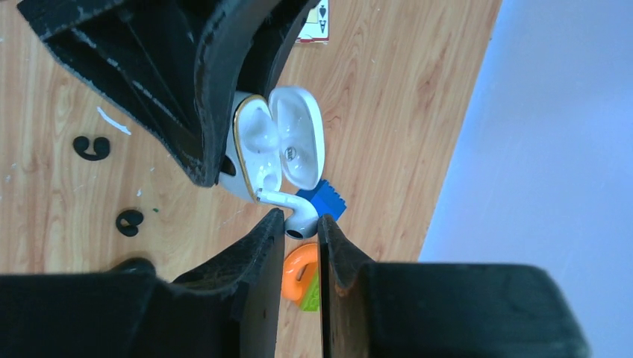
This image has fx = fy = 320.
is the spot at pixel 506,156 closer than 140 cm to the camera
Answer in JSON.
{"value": true}
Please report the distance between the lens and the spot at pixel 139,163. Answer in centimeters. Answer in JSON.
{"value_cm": 30.3}
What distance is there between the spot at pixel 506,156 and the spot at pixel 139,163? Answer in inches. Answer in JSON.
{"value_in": 23.7}
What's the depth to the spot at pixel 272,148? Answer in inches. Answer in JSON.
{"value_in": 5.1}
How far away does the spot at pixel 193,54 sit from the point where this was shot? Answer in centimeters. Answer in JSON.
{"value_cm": 8.7}
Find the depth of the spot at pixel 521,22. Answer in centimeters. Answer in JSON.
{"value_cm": 58.6}
